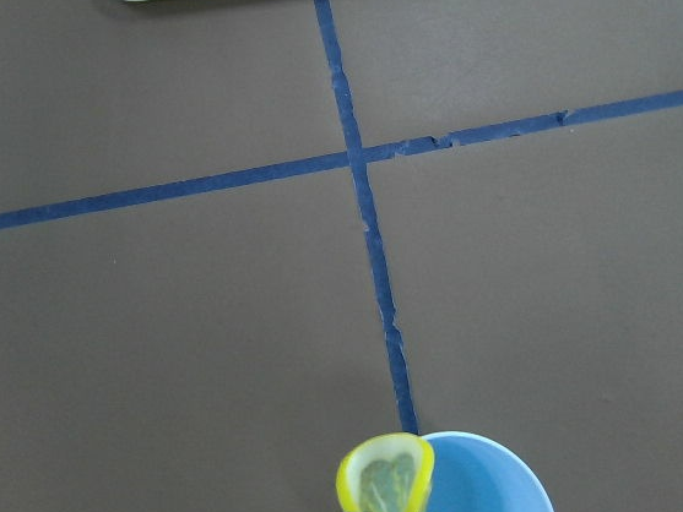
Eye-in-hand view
Input: Check whether the distance from the camera to the cup located at <491, 495> is below 68 cm.
Output: yes
Input: Order point <643, 461> and point <456, 10> by distance to the camera: which is closest?
Output: point <643, 461>
Input: How far off is point <618, 115> from whoever took this picture?
Output: roughly 34.4 cm
Input: Camera-to-point <641, 36> range?
Output: roughly 35.6 cm
Input: In this picture, how far from the camera is point <661, 36>?
Output: roughly 35.6 cm
Input: How far does the camera sit from point <381, 81>?
Output: roughly 35.3 cm
